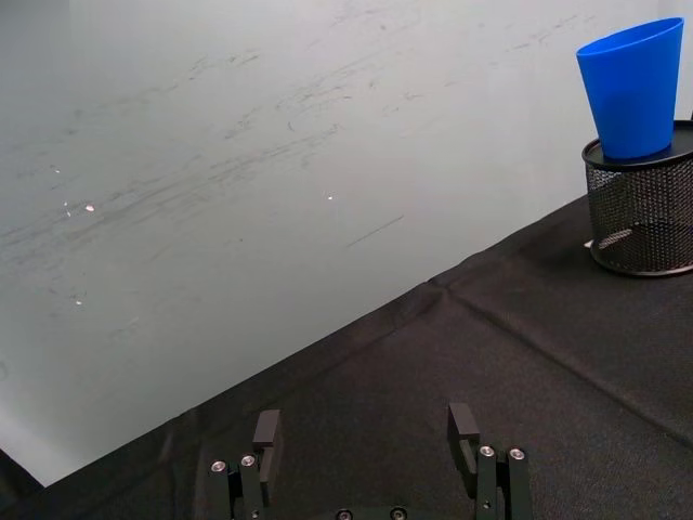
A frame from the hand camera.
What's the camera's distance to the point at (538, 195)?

85.7 centimetres or so.

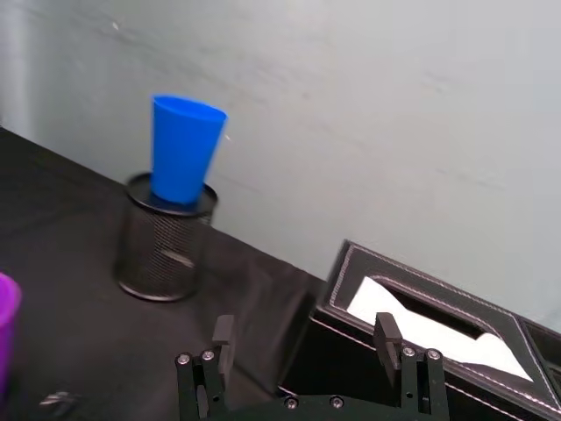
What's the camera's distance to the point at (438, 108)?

61.1 centimetres or so.

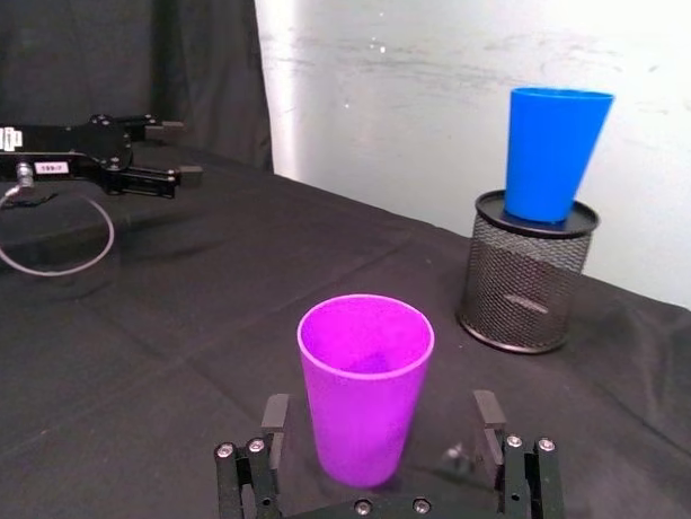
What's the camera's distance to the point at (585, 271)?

73.3 centimetres or so.

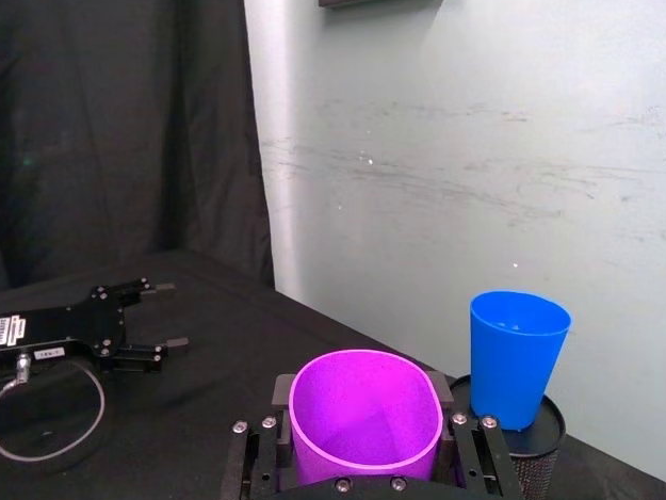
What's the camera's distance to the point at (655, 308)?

59.1 centimetres or so.

